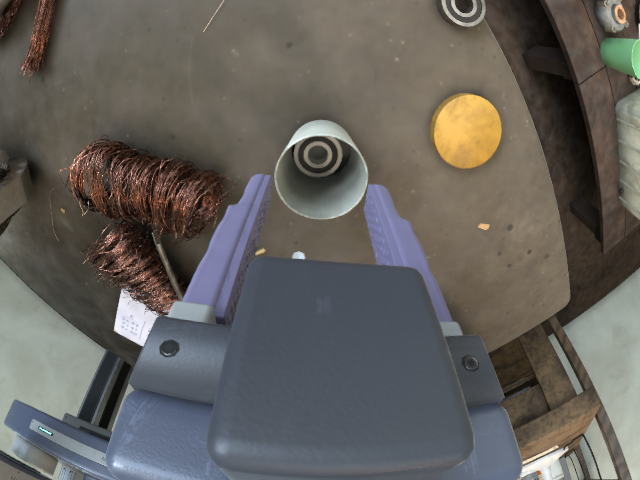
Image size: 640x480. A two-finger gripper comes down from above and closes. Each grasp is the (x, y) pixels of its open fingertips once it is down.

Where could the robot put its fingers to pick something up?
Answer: [[440, 172], [488, 87]]

